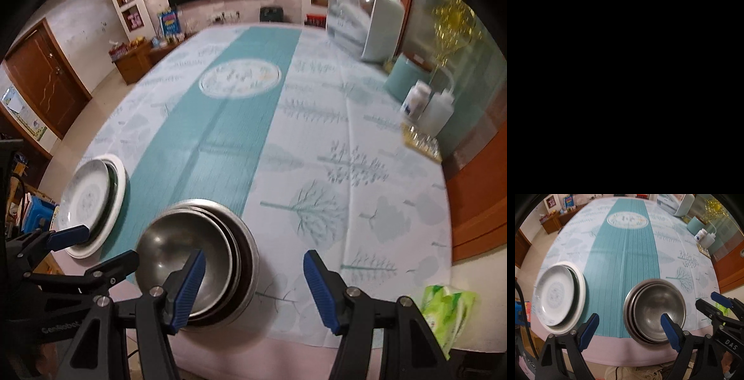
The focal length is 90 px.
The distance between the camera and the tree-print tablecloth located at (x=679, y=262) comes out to 27.1 centimetres.
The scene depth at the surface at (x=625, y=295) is 22.4 centimetres.
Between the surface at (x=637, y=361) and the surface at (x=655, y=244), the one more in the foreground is the surface at (x=637, y=361).
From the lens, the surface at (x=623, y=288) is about 22.8 centimetres away.
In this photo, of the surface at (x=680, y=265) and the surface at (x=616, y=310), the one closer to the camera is the surface at (x=616, y=310).
